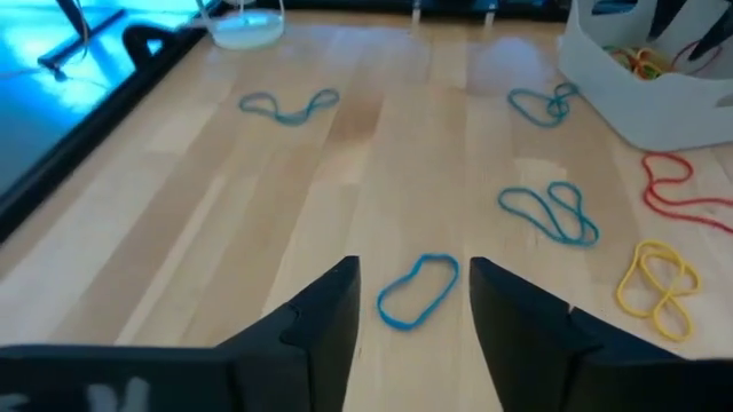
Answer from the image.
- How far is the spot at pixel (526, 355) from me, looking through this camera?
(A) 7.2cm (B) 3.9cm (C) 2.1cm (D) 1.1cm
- (A)
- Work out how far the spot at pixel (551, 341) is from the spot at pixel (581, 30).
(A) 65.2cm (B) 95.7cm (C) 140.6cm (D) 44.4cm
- (D)
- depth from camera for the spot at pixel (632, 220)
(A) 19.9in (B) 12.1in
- (B)
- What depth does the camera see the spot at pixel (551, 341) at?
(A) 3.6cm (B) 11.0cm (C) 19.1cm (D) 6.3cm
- (D)
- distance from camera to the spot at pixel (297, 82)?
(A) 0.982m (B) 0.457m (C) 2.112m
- (B)
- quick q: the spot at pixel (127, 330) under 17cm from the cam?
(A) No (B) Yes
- (A)
